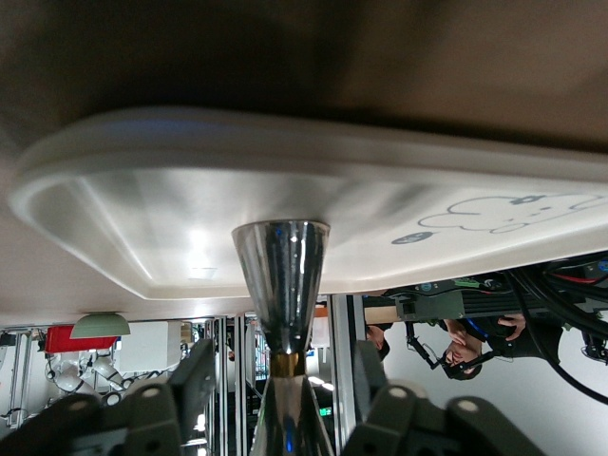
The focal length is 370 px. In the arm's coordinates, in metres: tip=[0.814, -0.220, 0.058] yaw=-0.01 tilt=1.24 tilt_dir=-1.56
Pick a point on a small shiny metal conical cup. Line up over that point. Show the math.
Small shiny metal conical cup: at (281, 252)
Where the gripper would land: (276, 248)
Error right in the picture ≈ 0.005 m
Error up in the picture ≈ 0.040 m
Picture right, in the arm's axes = (cos(yaw), sin(yaw)) = (cos(-0.01), sin(-0.01)) = (1.000, -0.010)
Picture up, in the arm's axes = (-sin(yaw), cos(yaw)) = (0.010, 1.000)
Move = error right * picture right + error up * picture up = 0.005 * (1.000, -0.010) + 0.040 * (0.010, 1.000) = (0.005, 0.040) m
Target = tip + move = (0.814, -0.220) + (0.005, 0.040) = (0.819, -0.180) m
Distance to move = sqrt(0.005^2 + 0.040^2) = 0.040 m
Lined up to begin with (within 0.02 m)? 0.040 >= 0.02, so no
